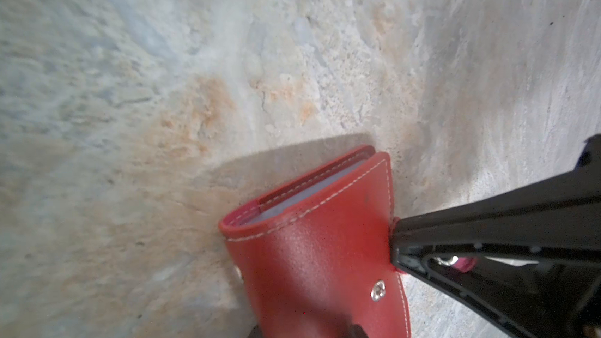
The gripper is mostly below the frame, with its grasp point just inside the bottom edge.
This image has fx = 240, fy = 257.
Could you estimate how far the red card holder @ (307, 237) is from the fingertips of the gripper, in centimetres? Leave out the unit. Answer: 4.1
